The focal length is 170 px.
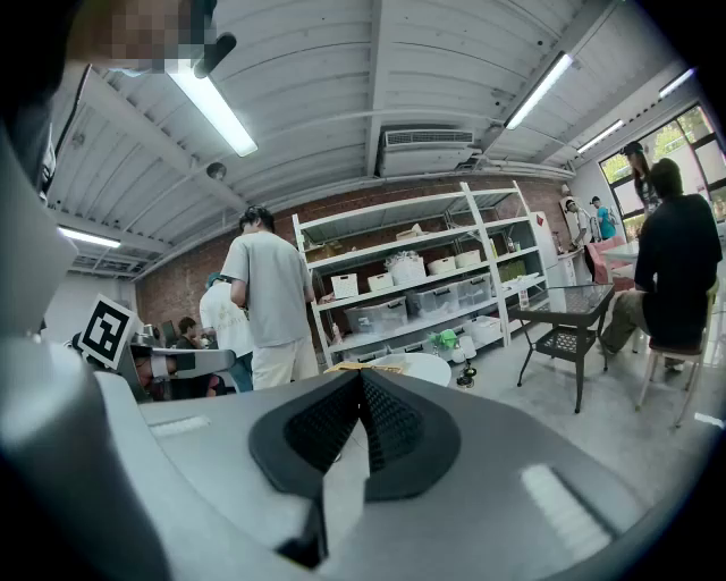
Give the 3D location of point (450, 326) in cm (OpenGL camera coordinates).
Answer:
(106.6, -45.3, -183.1)

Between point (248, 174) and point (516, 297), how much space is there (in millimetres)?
3929

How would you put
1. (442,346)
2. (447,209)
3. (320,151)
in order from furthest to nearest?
(447,209) > (320,151) > (442,346)

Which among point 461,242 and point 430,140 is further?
point 461,242

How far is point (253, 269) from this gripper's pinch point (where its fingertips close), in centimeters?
86.8

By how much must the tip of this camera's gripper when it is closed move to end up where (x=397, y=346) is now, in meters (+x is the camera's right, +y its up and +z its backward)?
(0.431, -0.598, -1.697)

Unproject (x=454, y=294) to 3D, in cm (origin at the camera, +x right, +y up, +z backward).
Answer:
(94.2, -7.2, -157.3)

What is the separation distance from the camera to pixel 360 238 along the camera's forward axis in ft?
7.35

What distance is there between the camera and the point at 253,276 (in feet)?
2.57

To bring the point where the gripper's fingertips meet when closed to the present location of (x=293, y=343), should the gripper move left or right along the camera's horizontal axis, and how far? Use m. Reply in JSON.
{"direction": "left", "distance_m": 0.348}

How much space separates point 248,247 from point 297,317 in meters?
0.45

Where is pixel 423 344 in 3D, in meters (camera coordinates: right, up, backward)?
(0.589, -0.520, -1.467)

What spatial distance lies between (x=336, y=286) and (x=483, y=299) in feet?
5.06

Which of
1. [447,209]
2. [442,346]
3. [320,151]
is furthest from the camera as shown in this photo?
[447,209]

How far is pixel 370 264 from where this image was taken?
2.25 meters

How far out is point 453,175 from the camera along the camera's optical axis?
2.21 metres

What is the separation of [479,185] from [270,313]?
3407 mm

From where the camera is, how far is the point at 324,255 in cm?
163.5

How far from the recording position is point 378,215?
1.83 meters

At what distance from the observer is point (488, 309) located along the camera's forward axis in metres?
2.01

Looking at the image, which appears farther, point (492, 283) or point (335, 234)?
point (335, 234)

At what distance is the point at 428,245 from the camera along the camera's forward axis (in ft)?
6.79

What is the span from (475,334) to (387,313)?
981mm

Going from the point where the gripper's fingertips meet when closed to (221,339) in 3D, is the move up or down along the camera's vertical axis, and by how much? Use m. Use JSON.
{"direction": "down", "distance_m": 0.396}

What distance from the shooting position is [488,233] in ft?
7.00

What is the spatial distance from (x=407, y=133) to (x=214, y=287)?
99.04 inches
